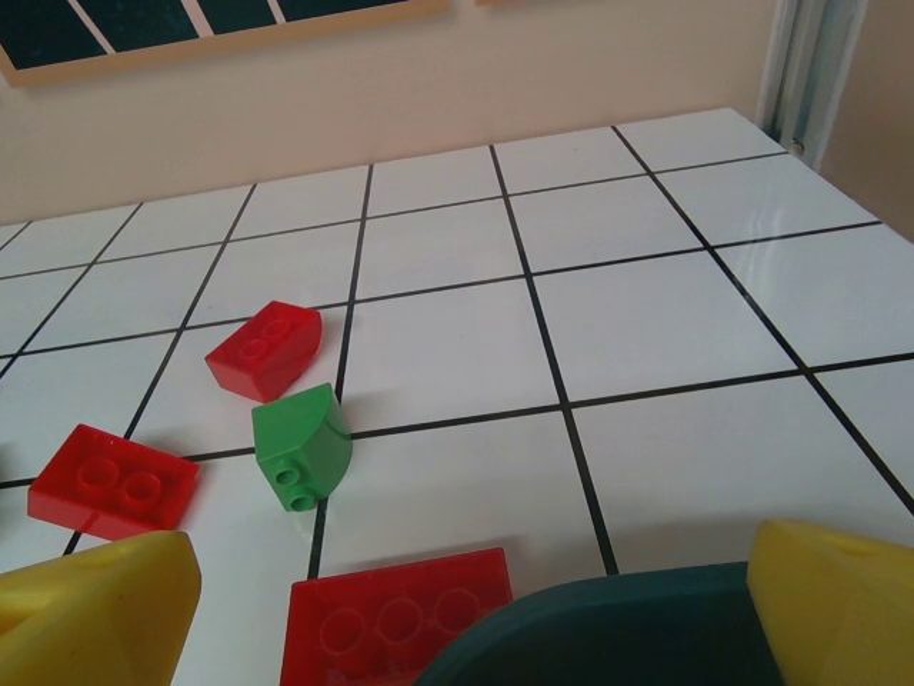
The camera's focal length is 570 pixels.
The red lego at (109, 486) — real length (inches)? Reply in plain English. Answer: In the real world, the longest dimension of the red lego at (109, 486) is about 2.0 inches.
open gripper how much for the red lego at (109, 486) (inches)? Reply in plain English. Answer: The estimated width of the red lego at (109, 486) is 1.4 inches.
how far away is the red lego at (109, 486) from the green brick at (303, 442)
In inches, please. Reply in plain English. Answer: The distance from the green brick at (303, 442) to the red lego at (109, 486) is 2.9 inches.
